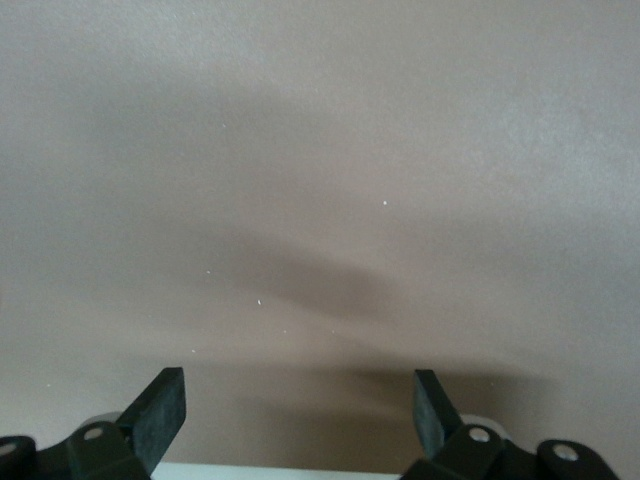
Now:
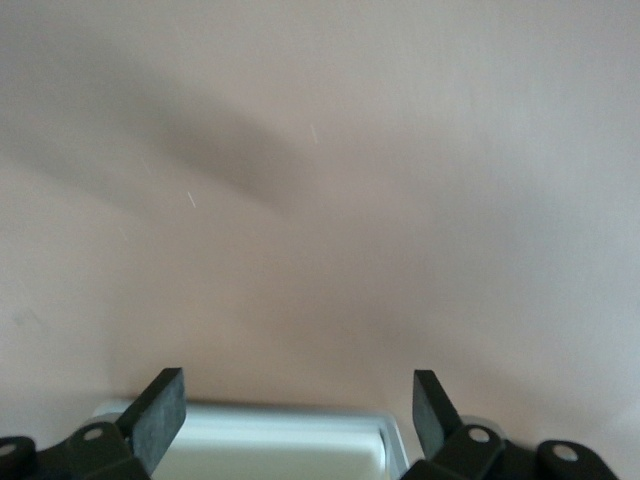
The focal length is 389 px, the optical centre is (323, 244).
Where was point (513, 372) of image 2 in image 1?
out of view
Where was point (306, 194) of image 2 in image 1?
[393, 283]
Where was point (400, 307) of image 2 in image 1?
[554, 423]
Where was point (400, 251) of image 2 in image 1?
[534, 342]
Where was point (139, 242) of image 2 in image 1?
[214, 364]
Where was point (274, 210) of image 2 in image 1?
[357, 308]
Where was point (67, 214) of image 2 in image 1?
[142, 340]
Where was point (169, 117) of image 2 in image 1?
[230, 221]
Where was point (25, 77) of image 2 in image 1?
[101, 209]
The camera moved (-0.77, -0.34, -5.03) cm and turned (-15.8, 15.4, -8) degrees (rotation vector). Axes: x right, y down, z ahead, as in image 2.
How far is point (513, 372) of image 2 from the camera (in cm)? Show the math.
In image 1: out of view, so can't triangulate
Depth ≈ 38.5 cm
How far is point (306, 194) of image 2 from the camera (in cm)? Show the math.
In image 1: (393, 283)
Lens distortion: small
Without the rotation = (393, 283) rotated by (15.8, -15.4, 8) degrees = (289, 177)
Shift in x = 289 − 306 = -17 px
Pixels from centre = 289 − 323 = -34 px
Depth = (focal length × move right − pixels from centre × move ahead) / shift = (389 × (-0.77) − (-34) × (-5.03)) / (-17) = (-299.53 − 171.02) / (-17) = -470.55 / (-17) = 27.7 cm
